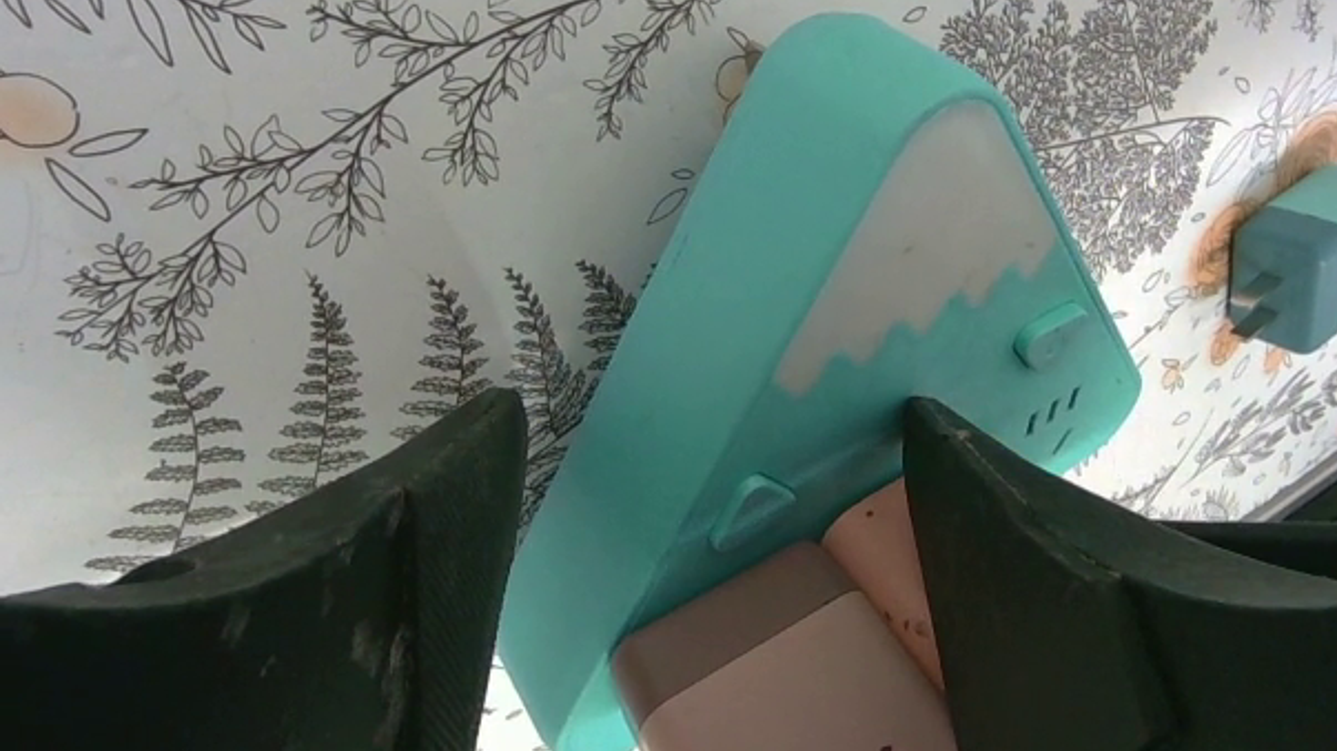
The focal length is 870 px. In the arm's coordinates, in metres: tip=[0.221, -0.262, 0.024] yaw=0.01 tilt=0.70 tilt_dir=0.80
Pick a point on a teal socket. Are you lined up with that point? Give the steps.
Teal socket: at (888, 278)
Going straight down, the gripper lands at: (708, 410)
Error right in the picture ≈ 0.017 m
Error up in the picture ≈ 0.029 m
Picture right, in the arm's axes = (cos(yaw), sin(yaw)) = (cos(0.01), sin(0.01)) = (1.000, 0.010)
Picture up, in the arm's axes = (-sin(yaw), cos(yaw)) = (-0.010, 1.000)
Move = error right × picture right + error up × picture up = 0.017 × (1.000, 0.010) + 0.029 × (-0.010, 1.000) = (0.017, 0.029) m
Target = tip + move = (0.221, -0.262) + (0.017, 0.029) = (0.238, -0.233) m
Distance to move = √(0.017² + 0.029²) = 0.034 m
Lined up (within 0.02 m)? 0.034 ≥ 0.02, so no
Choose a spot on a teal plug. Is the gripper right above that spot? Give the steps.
Teal plug: at (1313, 255)
Going straight down, the gripper lands at: (708, 410)
Error right in the picture ≈ 0.202 m
Error up in the picture ≈ -0.009 m (as if seen from straight overhead; perspective puts the point's pixel above the landing spot)
Picture right, in the arm's axes = (cos(yaw), sin(yaw)) = (cos(0.01), sin(0.01)) = (1.000, 0.010)
Picture up, in the arm's axes = (-sin(yaw), cos(yaw)) = (-0.010, 1.000)
Move = error right × picture right + error up × picture up = 0.202 × (1.000, 0.010) + (-0.009) × (-0.010, 1.000) = (0.202, -0.007) m
Target = tip + move = (0.221, -0.262) + (0.202, -0.007) = (0.423, -0.269) m
Distance to move = √(0.202² + (-0.007)²) = 0.202 m
Lined up (within 0.02 m)? 0.202 ≥ 0.02, so no
